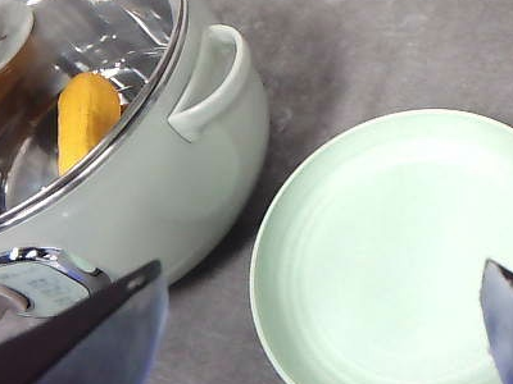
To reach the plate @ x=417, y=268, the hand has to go right.
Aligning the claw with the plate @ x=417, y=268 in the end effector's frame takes 0.057 m right and 0.115 m down.
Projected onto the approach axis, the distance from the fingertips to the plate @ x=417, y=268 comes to 0.190 m.
